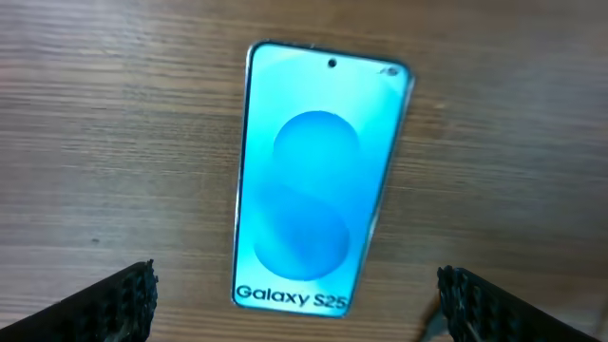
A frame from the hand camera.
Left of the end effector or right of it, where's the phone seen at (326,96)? For the phone seen at (326,96), it's right.
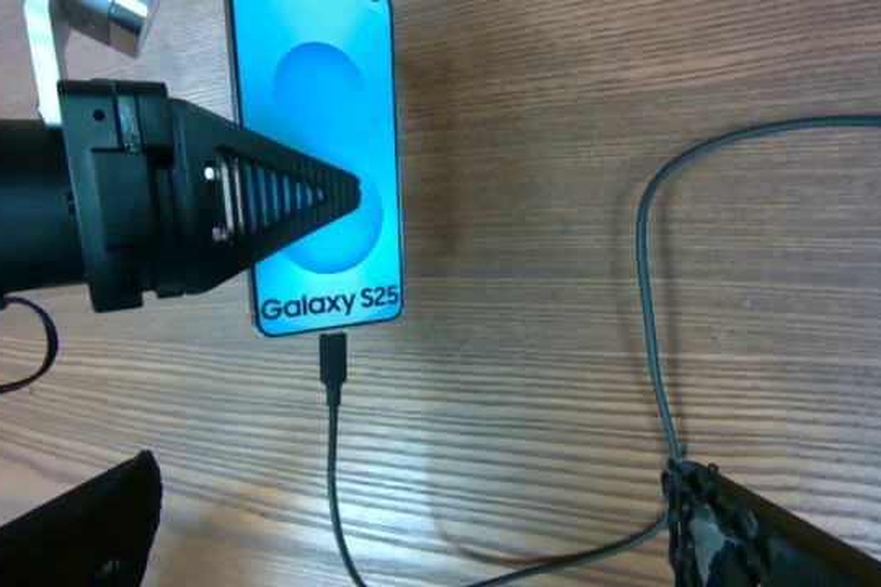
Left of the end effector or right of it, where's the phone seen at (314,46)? For the phone seen at (314,46), it's left.
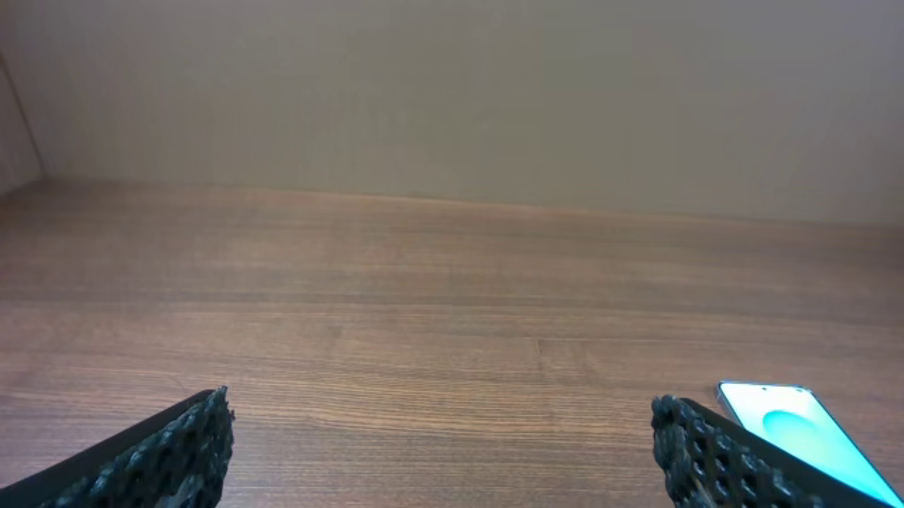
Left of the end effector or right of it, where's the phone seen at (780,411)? For the phone seen at (780,411), it's right.
